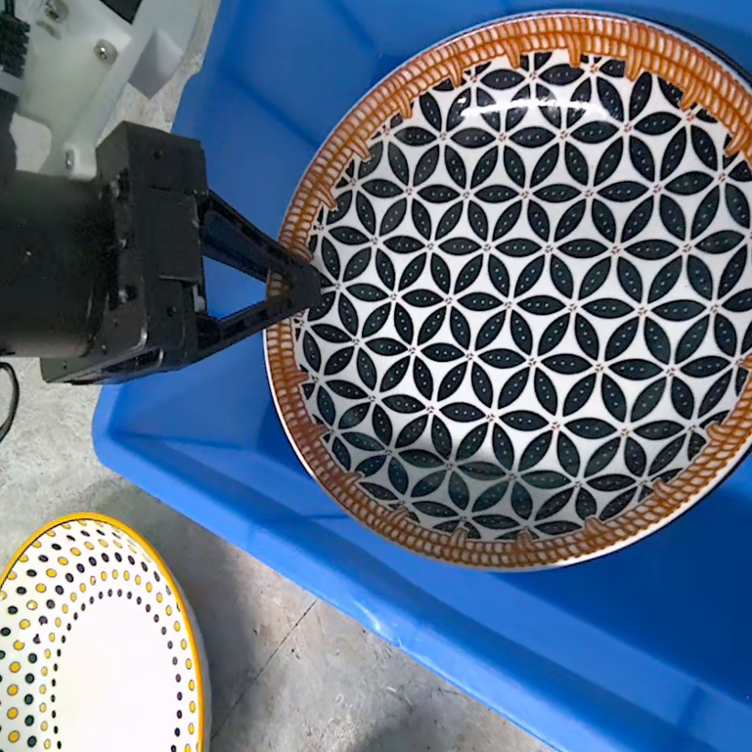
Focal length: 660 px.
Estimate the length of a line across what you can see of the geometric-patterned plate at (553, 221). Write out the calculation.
Actual size ≈ 19.7 cm
Edges: (501, 568), (588, 13)
Size in the image = √((588 - 501)² + (568 - 13)²) = 562 px
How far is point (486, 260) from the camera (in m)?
0.279
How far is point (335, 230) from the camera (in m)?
0.302
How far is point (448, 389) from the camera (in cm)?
28.3
